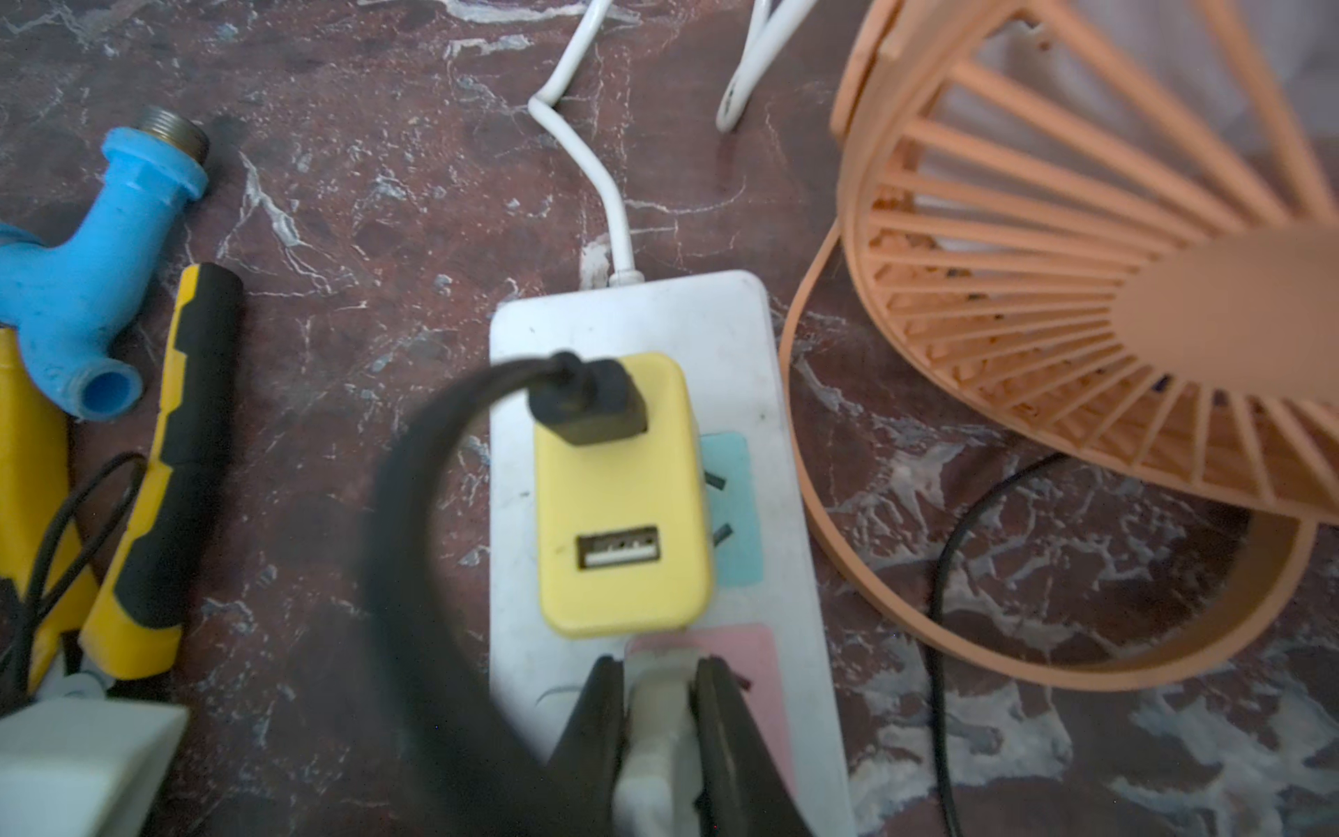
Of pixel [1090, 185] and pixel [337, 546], pixel [337, 546] is lower.
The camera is 0.15 m above the table.
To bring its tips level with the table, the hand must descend 0.04 m.
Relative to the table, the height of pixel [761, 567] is 0.03 m.
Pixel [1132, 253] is 0.07 m above the table.
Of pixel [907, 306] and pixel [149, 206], pixel [149, 206] is lower.
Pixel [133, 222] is 0.02 m above the table.
